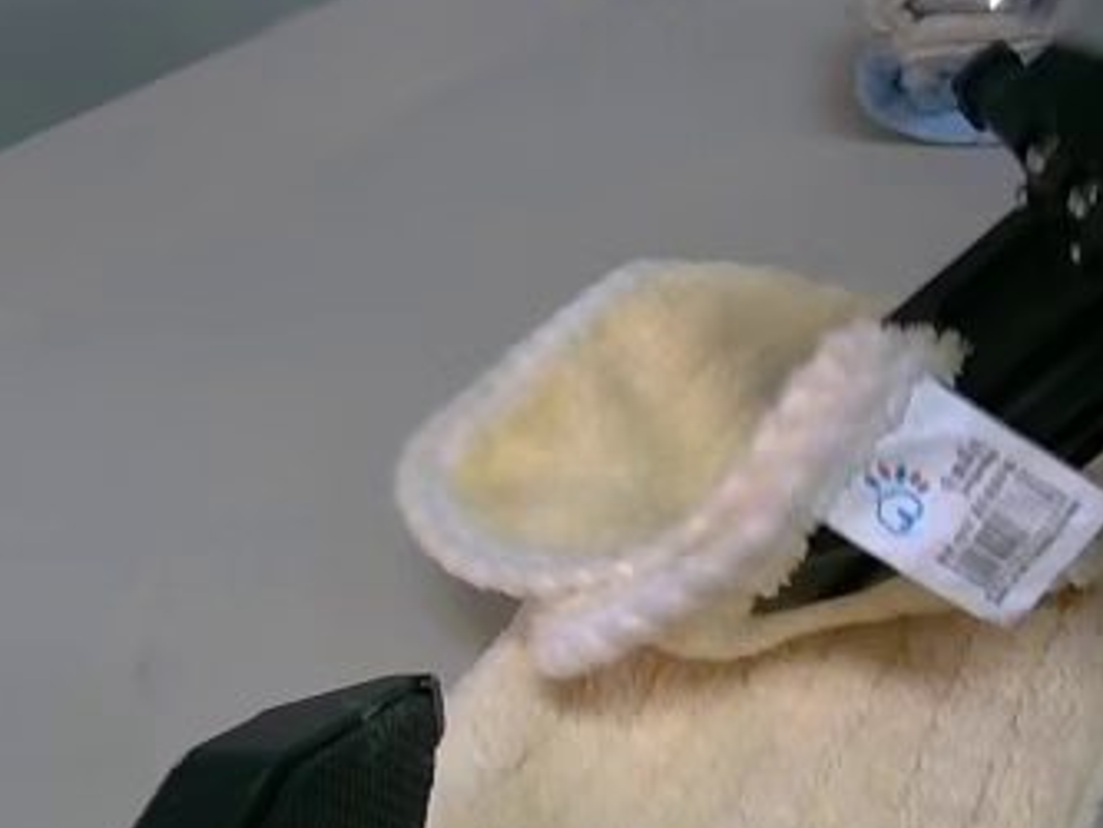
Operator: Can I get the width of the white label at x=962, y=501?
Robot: 3.3 cm
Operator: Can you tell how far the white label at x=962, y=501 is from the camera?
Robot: 19.2 cm
